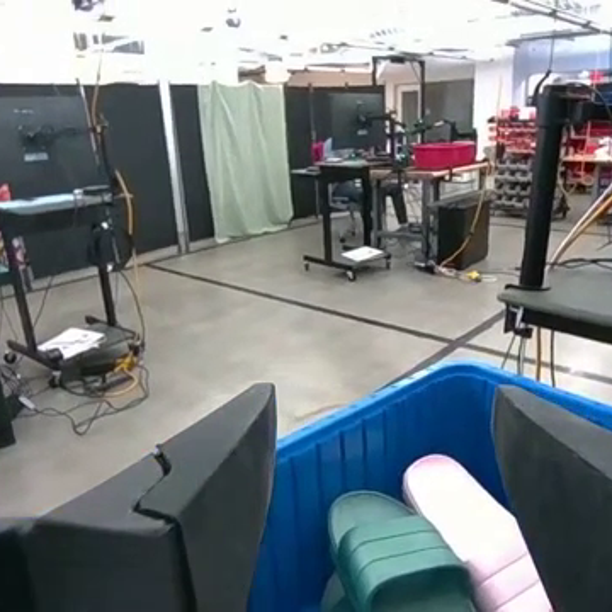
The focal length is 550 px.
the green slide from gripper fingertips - 0.412 metres
